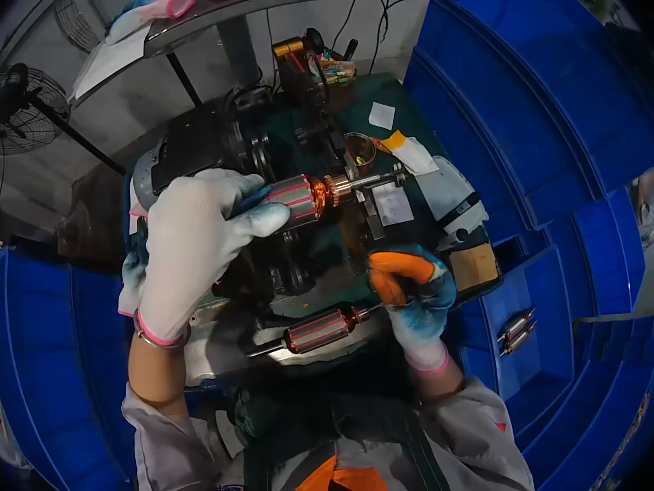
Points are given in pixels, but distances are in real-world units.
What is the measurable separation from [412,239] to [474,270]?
5.24 inches

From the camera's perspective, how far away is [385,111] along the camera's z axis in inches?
18.70

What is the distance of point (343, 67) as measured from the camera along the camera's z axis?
0.369 m

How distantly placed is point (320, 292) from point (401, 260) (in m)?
0.220

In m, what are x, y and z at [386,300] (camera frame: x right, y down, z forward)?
(0.048, 0.044, 0.196)

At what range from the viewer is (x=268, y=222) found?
0.193 m

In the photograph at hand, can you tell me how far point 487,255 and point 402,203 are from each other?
190mm

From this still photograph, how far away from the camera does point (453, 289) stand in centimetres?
19.5

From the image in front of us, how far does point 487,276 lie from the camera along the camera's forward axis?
38.8 centimetres

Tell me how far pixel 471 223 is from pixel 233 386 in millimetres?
526

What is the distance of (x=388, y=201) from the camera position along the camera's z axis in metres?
0.397

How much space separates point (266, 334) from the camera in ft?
1.266

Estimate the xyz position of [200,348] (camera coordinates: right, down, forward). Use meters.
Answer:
(-0.215, 0.180, 0.369)

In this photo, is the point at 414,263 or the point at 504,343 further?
the point at 504,343

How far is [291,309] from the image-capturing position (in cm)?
39.1

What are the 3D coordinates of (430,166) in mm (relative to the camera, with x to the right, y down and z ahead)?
(195, -147, 426)

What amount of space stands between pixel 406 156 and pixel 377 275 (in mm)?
317

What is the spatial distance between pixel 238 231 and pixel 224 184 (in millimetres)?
36

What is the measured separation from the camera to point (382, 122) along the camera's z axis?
0.467 metres
